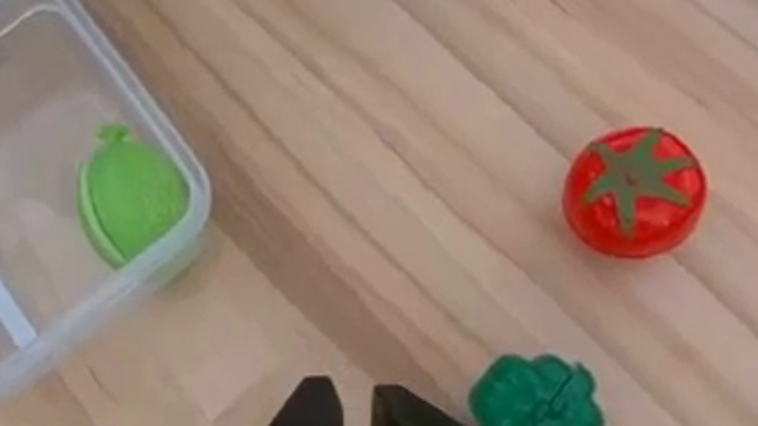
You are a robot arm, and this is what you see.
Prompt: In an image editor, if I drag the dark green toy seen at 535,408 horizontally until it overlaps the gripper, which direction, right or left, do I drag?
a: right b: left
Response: b

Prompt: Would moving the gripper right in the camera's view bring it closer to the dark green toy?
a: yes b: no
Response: a

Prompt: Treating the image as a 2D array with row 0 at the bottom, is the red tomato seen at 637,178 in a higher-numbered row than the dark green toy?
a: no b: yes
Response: b

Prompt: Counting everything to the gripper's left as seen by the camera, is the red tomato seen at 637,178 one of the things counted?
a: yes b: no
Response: b

